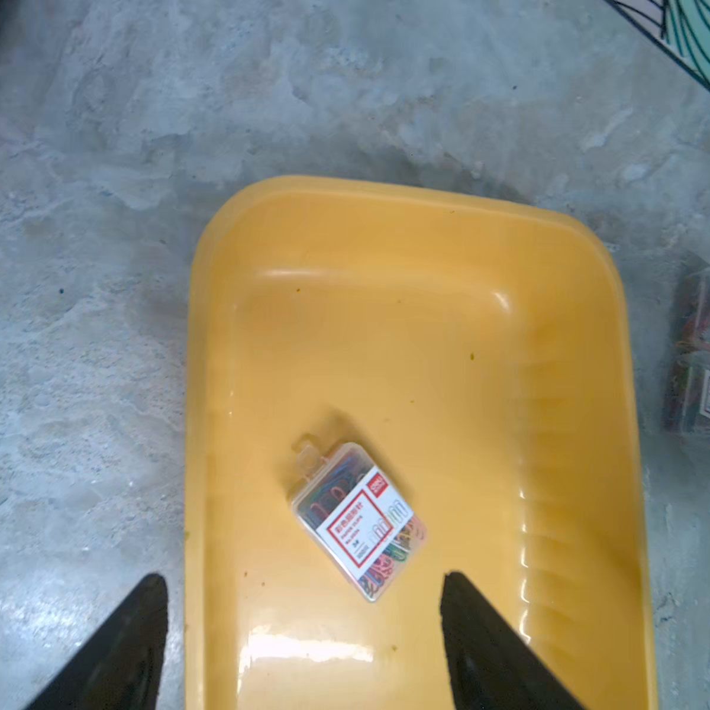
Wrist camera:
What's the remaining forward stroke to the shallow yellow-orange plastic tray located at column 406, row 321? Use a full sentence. The along-axis distance from the fingertips to the shallow yellow-orange plastic tray located at column 406, row 321 works out to 0.189 m.
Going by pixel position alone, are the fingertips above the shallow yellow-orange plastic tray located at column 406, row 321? No.
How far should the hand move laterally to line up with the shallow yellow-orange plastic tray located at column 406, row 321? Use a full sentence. The left/right gap between the gripper fingers and the shallow yellow-orange plastic tray located at column 406, row 321 measures 0.070 m right.
